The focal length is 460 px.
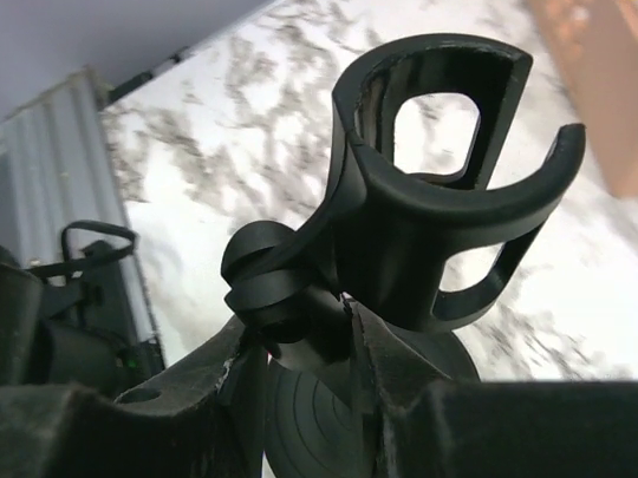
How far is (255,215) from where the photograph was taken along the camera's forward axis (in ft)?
1.034

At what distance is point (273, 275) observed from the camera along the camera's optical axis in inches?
4.15

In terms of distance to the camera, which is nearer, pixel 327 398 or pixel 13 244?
pixel 327 398

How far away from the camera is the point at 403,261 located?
4.16 inches

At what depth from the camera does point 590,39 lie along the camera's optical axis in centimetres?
22.7

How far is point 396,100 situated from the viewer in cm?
12.8

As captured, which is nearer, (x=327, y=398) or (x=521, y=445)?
(x=521, y=445)

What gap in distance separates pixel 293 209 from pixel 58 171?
0.225 m

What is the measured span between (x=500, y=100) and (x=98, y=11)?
0.396 metres

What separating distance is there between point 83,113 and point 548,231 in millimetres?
389

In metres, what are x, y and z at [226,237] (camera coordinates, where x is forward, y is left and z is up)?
(0.315, 0.062, 0.001)

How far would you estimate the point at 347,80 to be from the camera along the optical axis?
0.375 ft

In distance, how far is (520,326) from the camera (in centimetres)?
23.5

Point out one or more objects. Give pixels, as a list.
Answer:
- empty C-shaped plastic clip (449, 183)

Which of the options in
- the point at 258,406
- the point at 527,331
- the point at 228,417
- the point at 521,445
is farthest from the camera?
the point at 527,331

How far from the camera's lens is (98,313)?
31.7 centimetres

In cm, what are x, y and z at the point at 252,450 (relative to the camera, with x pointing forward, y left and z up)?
(8.5, 1.2, -3.9)

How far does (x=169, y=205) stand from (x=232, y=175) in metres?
0.052
